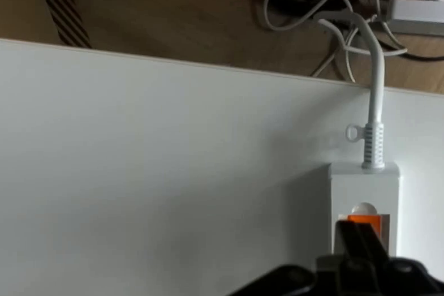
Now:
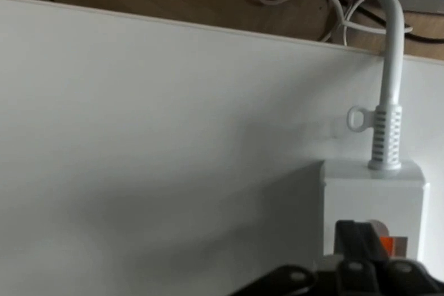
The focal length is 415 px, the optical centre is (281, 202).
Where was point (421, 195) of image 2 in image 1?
[398, 184]
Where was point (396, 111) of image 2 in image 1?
[379, 127]
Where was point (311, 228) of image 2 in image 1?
[321, 214]
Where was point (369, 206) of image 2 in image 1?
[362, 193]
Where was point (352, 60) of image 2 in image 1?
[346, 91]
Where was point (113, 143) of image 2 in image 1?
[174, 154]
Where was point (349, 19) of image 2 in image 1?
[350, 44]
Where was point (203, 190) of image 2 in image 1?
[241, 188]
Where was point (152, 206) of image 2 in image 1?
[202, 201]
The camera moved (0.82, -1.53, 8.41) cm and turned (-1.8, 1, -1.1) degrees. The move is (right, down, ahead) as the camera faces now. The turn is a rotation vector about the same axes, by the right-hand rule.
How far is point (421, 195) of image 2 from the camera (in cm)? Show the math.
In image 1: (398, 184)
Lens distortion: small
Without the rotation = (398, 184) rotated by (1.8, -1, 1.1) degrees = (391, 173)
Shift in x = 391 - 421 = -30 px
Pixels from centre = 391 - 281 = 110 px
Depth = (focal length * move right - pixels from centre * move ahead) / shift = (415 * 0.82 - 110 * 8.41) / (-30) = (340.3 - 925.1) / (-30) = -584.8 / (-30) = 19.5 cm
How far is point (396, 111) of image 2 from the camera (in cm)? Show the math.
In image 1: (379, 127)
Lens distortion: small
Without the rotation = (379, 127) rotated by (1.8, -1, 1.1) degrees = (374, 116)
Shift in x = 374 - 396 = -22 px
Pixels from centre = 374 - 281 = 93 px
Depth = (focal length * move right - pixels from centre * move ahead) / shift = (415 * 0.82 - 93 * 8.41) / (-22) = (340.3 - 782.13) / (-22) = -441.83 / (-22) = 20.1 cm
